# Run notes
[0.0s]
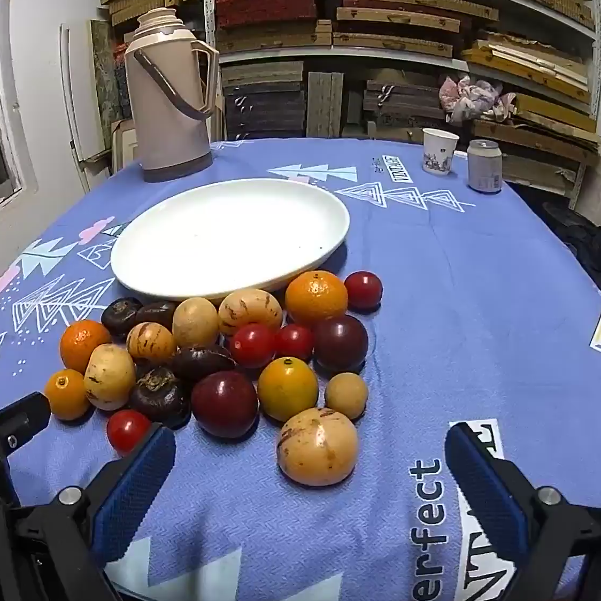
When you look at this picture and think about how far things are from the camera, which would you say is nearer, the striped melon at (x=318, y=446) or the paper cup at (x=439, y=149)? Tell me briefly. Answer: the striped melon
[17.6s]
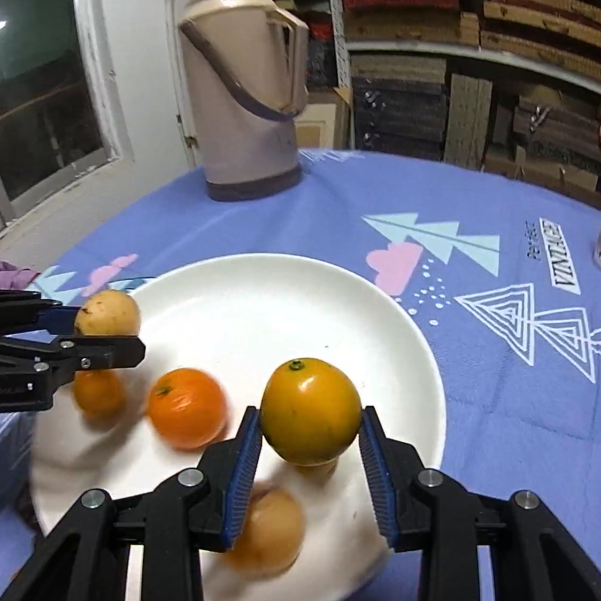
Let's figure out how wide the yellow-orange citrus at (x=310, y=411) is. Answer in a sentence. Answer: That'd be about 3.7 cm.
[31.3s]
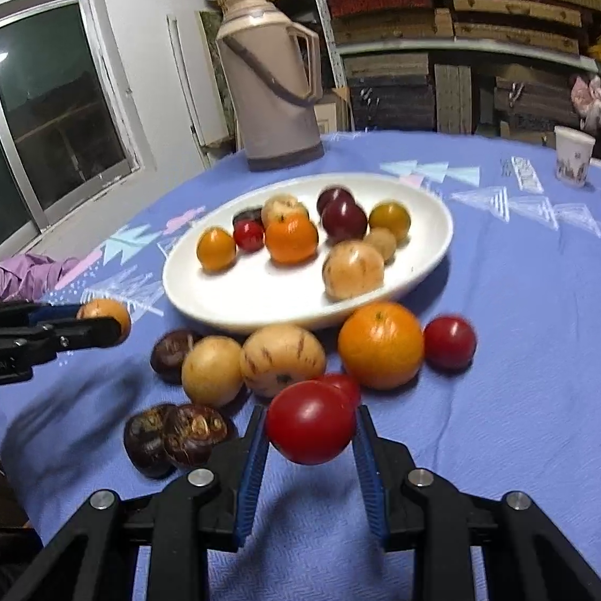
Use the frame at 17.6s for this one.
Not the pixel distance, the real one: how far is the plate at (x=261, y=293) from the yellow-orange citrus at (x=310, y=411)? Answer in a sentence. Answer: It comes to 16.2 cm.
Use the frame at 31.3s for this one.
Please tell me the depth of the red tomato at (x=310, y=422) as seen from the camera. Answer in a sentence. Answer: The depth is 10.2 cm.
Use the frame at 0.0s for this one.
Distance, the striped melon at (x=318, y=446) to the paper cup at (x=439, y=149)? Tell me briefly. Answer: Around 58.9 cm, point to point.
